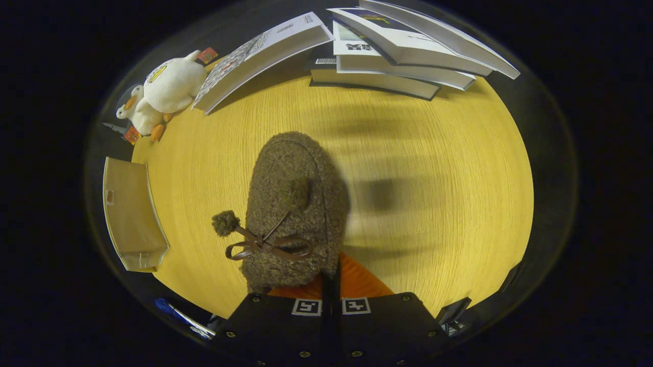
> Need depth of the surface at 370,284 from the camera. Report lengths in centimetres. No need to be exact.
9 centimetres.
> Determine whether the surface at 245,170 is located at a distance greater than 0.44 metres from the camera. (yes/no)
No.
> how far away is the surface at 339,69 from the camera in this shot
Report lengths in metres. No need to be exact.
0.13 metres.
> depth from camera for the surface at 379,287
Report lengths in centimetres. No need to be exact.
8 centimetres.
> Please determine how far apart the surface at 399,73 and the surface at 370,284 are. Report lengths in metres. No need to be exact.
0.22 metres.
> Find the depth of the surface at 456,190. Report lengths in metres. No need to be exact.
0.16 metres.
